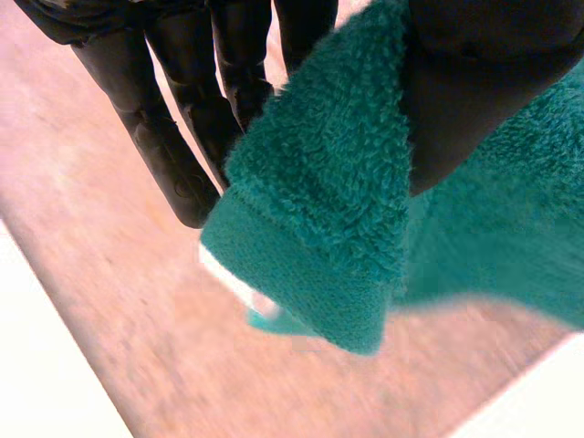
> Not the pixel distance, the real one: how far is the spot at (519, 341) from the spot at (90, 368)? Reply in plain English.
Going straight from the spot at (519, 341) to the spot at (90, 368) covers 28.2 in.
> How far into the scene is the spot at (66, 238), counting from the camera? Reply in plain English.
The z-distance from the camera to the spot at (66, 238) is 24.0 in.
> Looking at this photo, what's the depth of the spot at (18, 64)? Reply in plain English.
In camera coordinates, the spot at (18, 64) has a depth of 25.4 in.
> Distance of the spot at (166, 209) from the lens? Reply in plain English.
The spot at (166, 209) sits 24.3 in from the camera.
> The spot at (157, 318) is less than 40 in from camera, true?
Yes.
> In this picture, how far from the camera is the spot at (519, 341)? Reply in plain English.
The photo places the spot at (519, 341) at a depth of 23.6 in.
